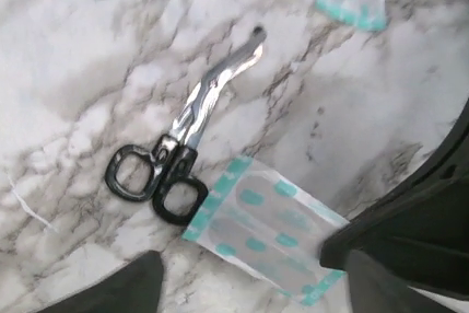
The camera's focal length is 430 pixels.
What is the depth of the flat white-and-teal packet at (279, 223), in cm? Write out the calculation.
True size ≈ 5.6 cm
Endpoints: (251, 274), (299, 188)
Apparent size = √((299 - 251)² + (274 - 188)²) = 98 px
Distance from the camera = focal length · true size / apparent size = 430 · 5.6 / 98 = 24.6 cm
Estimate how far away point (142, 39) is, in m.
0.26
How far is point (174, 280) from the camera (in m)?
0.27
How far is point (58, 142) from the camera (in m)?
0.24
